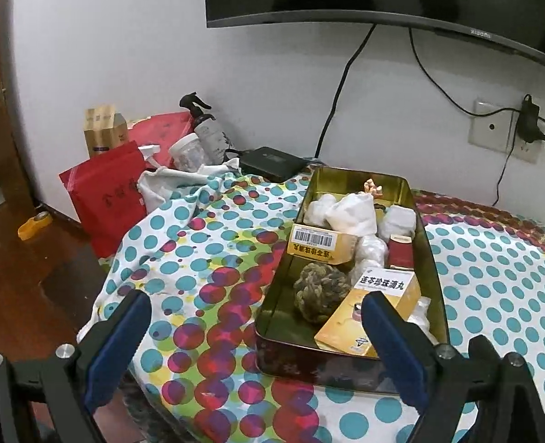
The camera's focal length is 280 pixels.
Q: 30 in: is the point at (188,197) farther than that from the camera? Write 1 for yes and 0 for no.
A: 0
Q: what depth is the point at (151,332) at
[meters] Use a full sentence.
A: The point at (151,332) is at a depth of 0.245 m.
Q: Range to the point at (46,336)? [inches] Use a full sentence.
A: The z-distance from the camera to the point at (46,336) is 30.7 in.
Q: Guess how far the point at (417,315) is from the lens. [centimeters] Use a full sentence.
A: The point at (417,315) has a depth from the camera of 21.1 cm.
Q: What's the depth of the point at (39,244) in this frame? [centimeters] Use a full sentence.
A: From the viewpoint of this photo, the point at (39,244) is 125.4 cm away.
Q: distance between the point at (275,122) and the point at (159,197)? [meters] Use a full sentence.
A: As the crow flies, the point at (275,122) to the point at (159,197) is 0.296 m.
